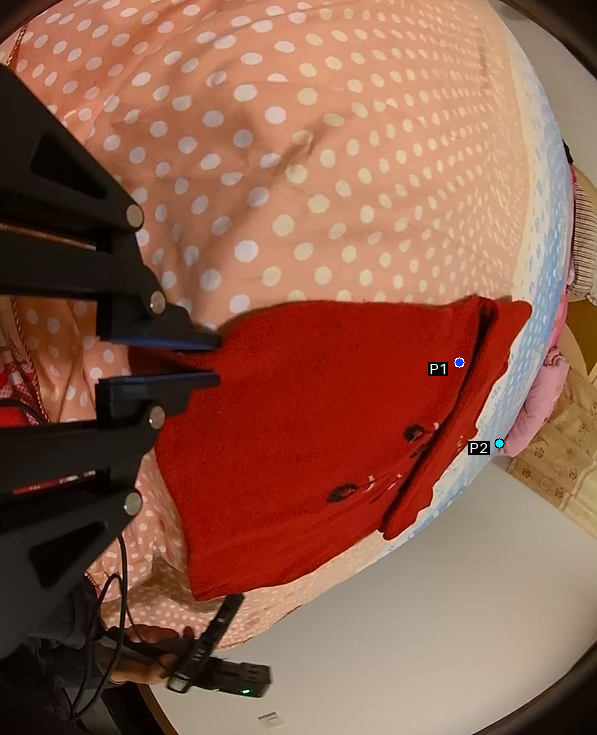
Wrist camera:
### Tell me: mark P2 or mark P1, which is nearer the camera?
mark P1

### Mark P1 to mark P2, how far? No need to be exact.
~116 cm

